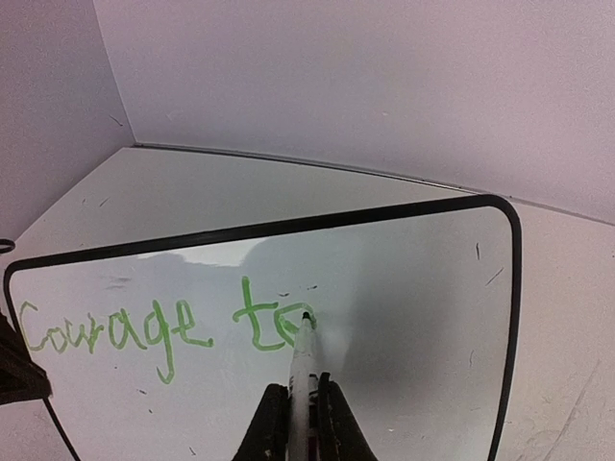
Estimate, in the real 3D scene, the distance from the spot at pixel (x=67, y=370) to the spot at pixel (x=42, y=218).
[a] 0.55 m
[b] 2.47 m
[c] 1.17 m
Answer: [a]
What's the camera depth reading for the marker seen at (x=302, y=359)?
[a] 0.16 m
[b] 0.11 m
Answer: [b]
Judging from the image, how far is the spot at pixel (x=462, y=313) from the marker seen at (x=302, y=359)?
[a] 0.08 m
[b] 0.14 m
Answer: [a]
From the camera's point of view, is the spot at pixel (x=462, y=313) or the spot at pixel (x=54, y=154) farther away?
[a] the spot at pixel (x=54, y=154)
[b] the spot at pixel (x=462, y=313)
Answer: [a]
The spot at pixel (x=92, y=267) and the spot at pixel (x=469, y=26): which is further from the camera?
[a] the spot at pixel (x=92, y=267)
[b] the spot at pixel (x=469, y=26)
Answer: [b]
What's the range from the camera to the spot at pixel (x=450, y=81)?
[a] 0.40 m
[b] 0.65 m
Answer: [a]
